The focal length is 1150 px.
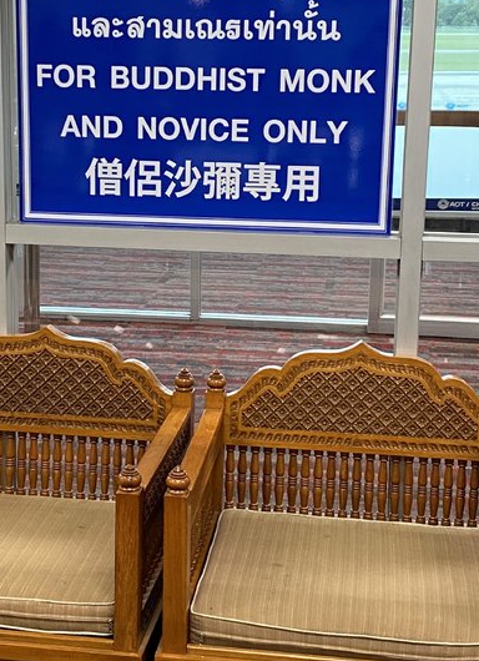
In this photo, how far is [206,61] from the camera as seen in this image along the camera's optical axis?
3031 millimetres

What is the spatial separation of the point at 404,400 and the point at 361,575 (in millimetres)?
533

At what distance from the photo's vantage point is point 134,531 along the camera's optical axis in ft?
7.98

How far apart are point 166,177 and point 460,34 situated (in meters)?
0.87

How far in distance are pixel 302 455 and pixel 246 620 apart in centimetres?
68

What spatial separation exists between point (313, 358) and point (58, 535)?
2.61 ft

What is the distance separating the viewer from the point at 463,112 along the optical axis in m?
3.09

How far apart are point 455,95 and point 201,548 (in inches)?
53.9

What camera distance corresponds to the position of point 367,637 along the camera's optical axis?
2.41 metres

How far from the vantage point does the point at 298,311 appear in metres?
3.34

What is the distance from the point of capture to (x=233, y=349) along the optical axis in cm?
344

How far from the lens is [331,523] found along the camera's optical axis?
2.94 meters

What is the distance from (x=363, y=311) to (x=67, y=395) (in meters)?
0.87

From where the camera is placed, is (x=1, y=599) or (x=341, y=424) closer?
(x=1, y=599)

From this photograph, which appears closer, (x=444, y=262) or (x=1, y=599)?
(x=1, y=599)

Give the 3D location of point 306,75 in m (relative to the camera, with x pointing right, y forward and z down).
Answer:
(0.17, 3.02, -0.67)

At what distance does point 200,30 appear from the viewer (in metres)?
3.02

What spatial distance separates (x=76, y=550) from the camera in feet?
8.89

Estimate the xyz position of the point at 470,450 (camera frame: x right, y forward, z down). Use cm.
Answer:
(59, 297, 31)

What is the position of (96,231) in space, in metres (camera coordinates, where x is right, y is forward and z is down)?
(-0.39, 3.14, -0.27)

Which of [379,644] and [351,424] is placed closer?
[379,644]
